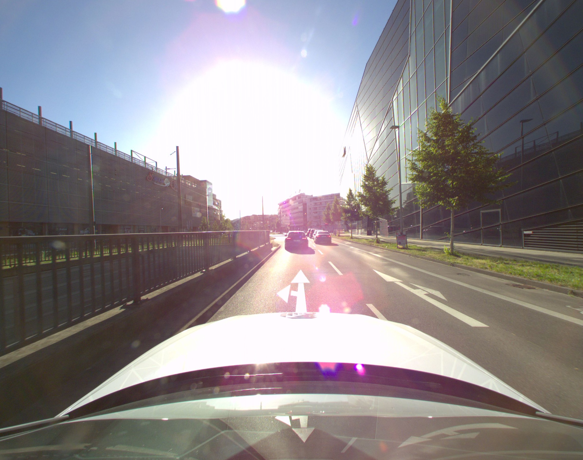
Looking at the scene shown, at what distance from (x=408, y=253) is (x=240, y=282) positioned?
1041 centimetres

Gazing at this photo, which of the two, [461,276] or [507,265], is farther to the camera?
[507,265]

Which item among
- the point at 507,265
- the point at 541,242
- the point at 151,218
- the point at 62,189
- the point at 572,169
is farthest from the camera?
the point at 151,218

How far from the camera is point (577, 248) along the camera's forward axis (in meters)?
9.08

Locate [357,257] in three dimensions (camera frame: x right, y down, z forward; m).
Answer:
(3.60, 1.46, 11.87)

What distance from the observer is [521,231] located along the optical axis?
11418mm

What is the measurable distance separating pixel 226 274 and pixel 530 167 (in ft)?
49.5

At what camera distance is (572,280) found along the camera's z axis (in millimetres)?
5319

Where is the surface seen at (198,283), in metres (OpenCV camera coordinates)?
(-2.03, 1.15, 4.85)

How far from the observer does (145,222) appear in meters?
66.1

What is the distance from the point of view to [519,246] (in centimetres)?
1141

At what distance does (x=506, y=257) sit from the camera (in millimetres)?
9047

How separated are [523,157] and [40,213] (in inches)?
2478

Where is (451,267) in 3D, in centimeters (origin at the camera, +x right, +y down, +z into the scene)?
(633, 146, 857)

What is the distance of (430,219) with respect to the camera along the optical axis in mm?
19307

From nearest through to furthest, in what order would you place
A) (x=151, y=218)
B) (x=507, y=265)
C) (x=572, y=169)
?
(x=507, y=265) < (x=572, y=169) < (x=151, y=218)

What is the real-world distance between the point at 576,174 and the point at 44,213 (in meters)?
64.1

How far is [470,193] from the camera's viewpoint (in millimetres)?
9513

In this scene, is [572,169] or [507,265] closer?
[507,265]

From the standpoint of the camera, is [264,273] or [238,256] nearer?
[264,273]

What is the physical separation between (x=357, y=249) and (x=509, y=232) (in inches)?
333

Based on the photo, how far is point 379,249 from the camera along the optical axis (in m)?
16.3

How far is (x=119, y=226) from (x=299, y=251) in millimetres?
61345
